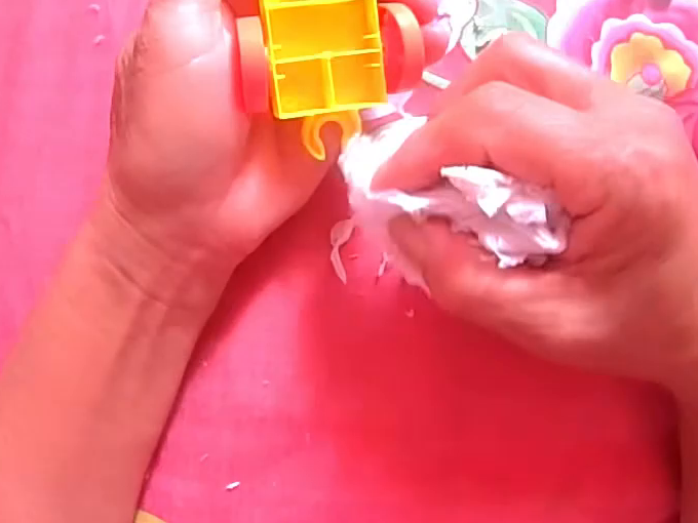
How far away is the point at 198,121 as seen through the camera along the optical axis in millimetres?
157

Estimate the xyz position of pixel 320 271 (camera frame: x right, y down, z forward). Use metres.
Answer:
(-0.010, 0.003, 0.216)

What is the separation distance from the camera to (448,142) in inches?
5.86

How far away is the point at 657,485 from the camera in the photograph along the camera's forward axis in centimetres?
22.9

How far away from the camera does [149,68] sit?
5.97 inches

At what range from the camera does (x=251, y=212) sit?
18.5 cm

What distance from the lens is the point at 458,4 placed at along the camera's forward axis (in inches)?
8.62

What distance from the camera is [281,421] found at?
0.22 metres

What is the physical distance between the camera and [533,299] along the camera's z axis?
0.497 feet

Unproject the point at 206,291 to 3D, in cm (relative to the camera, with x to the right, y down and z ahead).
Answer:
(-4.5, 1.0, 19.5)

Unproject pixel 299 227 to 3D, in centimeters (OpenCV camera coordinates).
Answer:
(-1.7, -1.2, 21.5)

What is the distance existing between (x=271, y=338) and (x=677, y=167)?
0.467 feet

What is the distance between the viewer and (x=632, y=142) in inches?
5.22
